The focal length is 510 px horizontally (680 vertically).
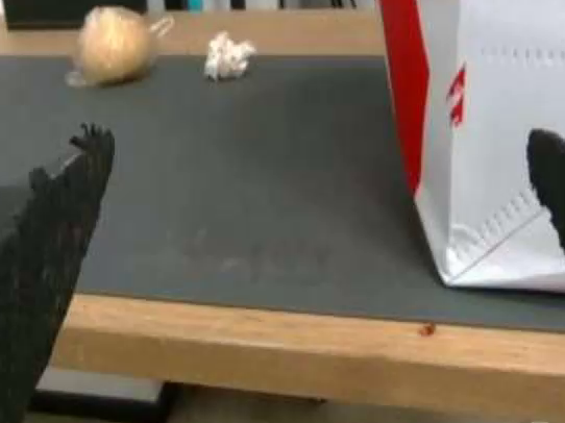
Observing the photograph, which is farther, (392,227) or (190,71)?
(190,71)

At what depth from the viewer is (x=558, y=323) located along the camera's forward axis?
247 mm

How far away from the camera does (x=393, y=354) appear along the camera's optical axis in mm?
245

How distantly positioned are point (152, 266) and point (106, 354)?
1.84 inches

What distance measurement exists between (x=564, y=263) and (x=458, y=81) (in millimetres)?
83

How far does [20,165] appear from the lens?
1.368 ft

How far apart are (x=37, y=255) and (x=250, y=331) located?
0.18 meters

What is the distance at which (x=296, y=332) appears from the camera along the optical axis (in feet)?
0.85

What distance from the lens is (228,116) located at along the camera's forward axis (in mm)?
478

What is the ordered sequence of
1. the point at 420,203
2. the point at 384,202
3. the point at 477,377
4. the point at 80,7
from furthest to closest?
the point at 80,7
the point at 384,202
the point at 420,203
the point at 477,377

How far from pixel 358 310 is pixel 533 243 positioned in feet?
0.29

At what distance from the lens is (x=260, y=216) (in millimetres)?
342

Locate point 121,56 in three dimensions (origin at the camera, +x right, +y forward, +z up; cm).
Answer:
(-18.0, 55.4, 13.0)

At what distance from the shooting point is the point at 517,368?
23.5cm

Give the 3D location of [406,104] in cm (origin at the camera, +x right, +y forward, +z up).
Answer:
(6.8, 27.7, 4.5)

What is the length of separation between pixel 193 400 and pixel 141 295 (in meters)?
1.11

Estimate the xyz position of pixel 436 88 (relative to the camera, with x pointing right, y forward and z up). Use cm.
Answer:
(7.7, 25.1, 4.7)

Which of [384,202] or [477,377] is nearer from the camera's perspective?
[477,377]

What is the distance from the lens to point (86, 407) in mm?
1318

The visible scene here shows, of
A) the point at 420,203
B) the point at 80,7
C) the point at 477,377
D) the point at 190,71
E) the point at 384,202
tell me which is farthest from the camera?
the point at 80,7

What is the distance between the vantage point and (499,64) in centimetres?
22.8

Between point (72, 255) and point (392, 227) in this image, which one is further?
point (392, 227)

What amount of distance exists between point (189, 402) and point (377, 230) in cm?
112.1
